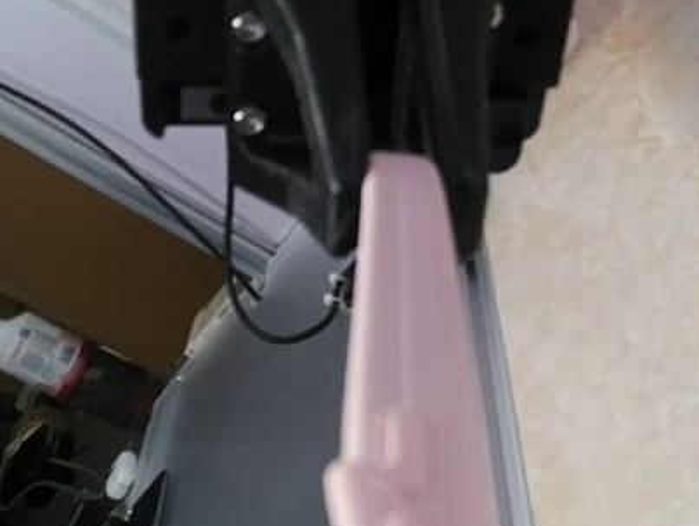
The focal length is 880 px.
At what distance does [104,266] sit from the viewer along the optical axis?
1.779 metres

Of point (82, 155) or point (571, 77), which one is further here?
point (82, 155)

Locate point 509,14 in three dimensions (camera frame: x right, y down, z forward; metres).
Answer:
(0.038, -0.059, 0.204)

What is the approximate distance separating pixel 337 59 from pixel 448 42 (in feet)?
0.062

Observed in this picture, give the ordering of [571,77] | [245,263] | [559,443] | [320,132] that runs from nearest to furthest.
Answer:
[320,132] < [559,443] < [571,77] < [245,263]

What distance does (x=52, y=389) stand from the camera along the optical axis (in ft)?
3.270

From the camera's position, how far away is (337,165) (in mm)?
130

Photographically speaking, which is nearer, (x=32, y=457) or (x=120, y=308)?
(x=120, y=308)

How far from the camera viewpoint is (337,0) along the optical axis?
14.9 centimetres

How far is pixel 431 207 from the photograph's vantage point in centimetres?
11.4

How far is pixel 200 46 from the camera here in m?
0.199

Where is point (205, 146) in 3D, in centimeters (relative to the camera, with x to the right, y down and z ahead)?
(-13.9, -11.2, 84.8)

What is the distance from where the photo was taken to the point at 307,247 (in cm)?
81.9

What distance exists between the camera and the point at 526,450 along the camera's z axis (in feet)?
1.274

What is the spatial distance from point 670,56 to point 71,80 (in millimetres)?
570

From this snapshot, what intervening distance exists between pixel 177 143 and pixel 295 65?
0.724 meters

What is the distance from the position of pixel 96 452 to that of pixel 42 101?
2.994 meters

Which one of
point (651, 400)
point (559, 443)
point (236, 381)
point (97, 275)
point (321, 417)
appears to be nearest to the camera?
point (651, 400)

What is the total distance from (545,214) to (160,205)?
0.490 meters

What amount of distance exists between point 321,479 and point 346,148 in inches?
17.36

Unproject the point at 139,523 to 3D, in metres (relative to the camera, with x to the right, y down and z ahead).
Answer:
(-0.200, 0.246, 0.813)

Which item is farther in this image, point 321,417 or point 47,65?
point 47,65

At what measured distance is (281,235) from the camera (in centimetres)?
90.8
